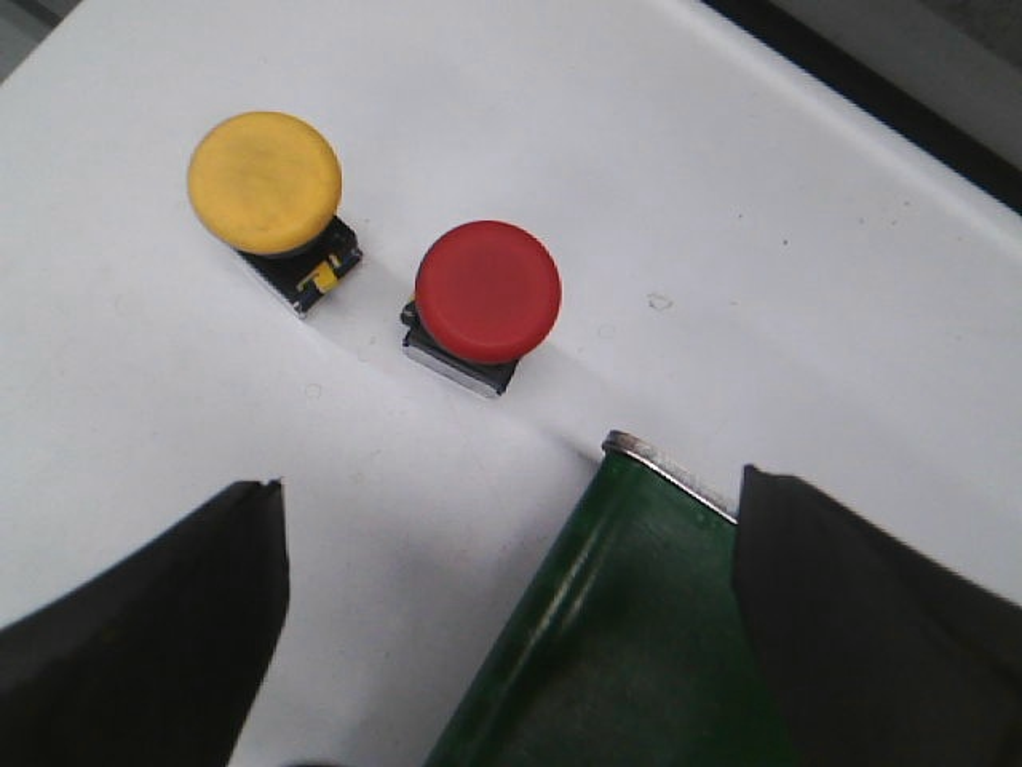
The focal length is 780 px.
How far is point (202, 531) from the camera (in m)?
0.09
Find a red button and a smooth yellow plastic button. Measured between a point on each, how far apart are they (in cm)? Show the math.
Red button: at (487, 283), depth ≈ 20.3 cm
Smooth yellow plastic button: at (264, 174), depth ≈ 20.2 cm
Offset across the image ≈ 6.4 cm
Depth offset = 20.3 − 20.2 = 0.1 cm
Straight-line distance = √(offset across the image² + depth offset²) = √(6.4² + 0.1²) = 6.4 cm
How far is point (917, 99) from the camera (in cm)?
31.0
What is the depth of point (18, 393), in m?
0.25
